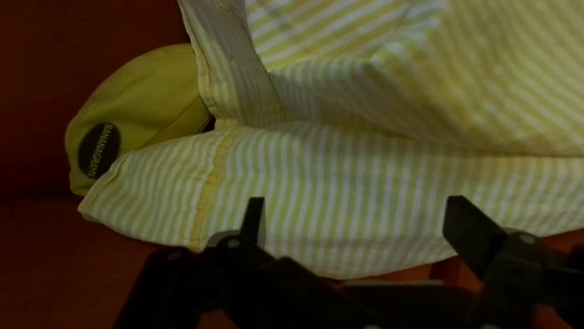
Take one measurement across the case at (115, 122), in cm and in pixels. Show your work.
Physical size ≈ 12.9 cm
Edge pixels: (65, 150), (197, 79)
Apparent size = √((197 - 65)² + (150 - 79)²) = 150 px
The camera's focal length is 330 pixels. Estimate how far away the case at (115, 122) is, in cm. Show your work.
Distance from the camera = focal length × physical size / apparent size = 330 × 12.9 / 150 = 28.4 cm
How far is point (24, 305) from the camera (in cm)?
23.0
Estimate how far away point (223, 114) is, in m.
0.30
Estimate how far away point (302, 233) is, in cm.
21.1
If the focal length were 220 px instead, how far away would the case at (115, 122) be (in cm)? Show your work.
Distance from the camera = focal length × physical size / apparent size = 220 × 12.9 / 150 = 18.9 cm
